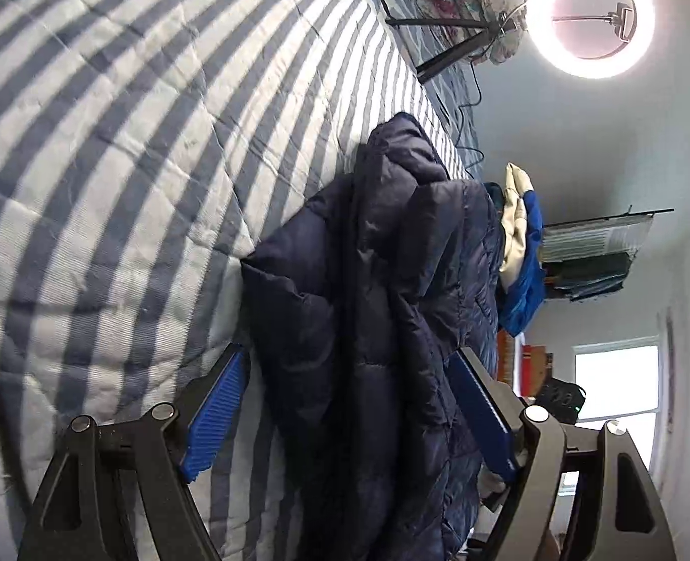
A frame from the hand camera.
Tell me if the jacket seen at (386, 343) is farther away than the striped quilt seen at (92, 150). Yep.
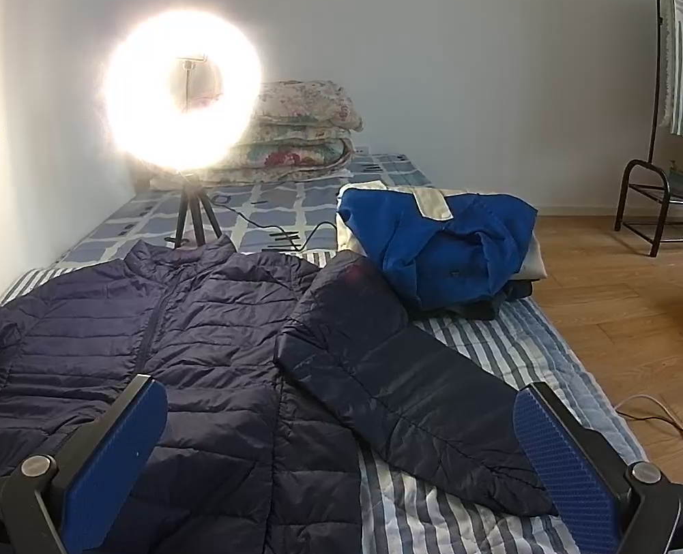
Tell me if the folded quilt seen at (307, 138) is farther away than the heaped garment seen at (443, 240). Yep.
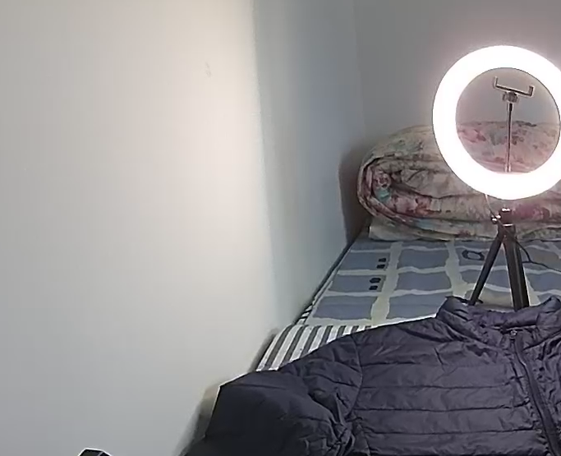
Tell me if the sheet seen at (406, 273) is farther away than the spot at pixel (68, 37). Yep.
